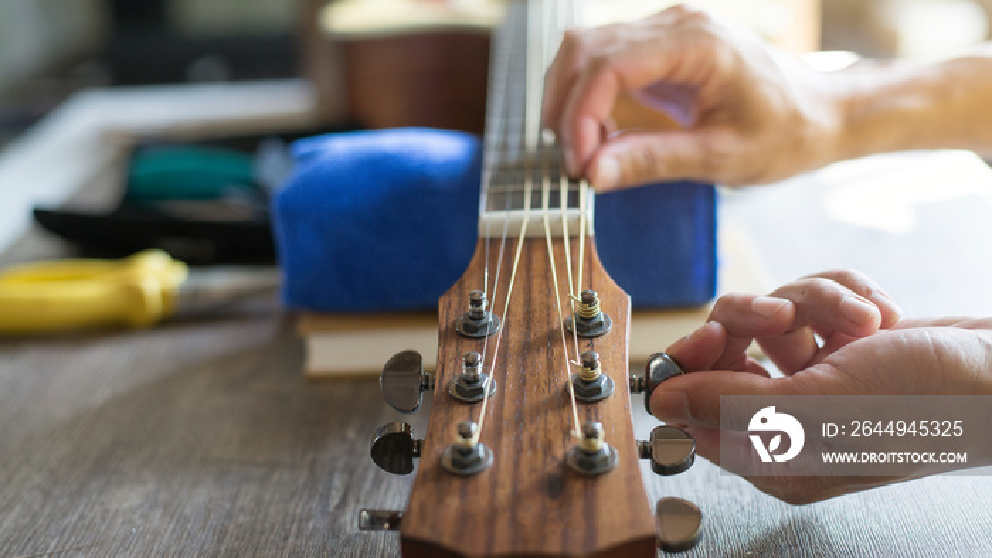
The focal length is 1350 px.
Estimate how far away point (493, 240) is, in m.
0.524
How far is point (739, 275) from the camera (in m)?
0.694
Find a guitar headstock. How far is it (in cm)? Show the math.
Position in the image: (530, 428)
Endpoints: (476, 249), (576, 555)
Span in pixels = √((576 - 476)² + (555 - 249)²) = 322 px
Real span ≈ 9.9 cm
Distance from the camera = focal length · real span / span in pixels = 1350 · 9.9 / 322 = 41.5 cm
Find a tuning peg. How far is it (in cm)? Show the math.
Position in the image: (404, 381)
Endpoints: (403, 411), (408, 350)
Span in pixels = √((408 - 403)² + (411 - 350)²) = 61 px
Real span ≈ 2.0 cm
Distance from the camera = focal length · real span / span in pixels = 1350 · 2.0 / 61 = 44.3 cm
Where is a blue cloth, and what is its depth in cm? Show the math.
Position in the image: (431, 217)
Endpoints: (274, 213), (712, 242)
Span in pixels = √((712 - 274)² + (242 - 213)²) = 439 px
Real span ≈ 20.8 cm
Distance from the camera = focal length · real span / span in pixels = 1350 · 20.8 / 439 = 64.0 cm
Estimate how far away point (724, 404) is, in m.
0.438
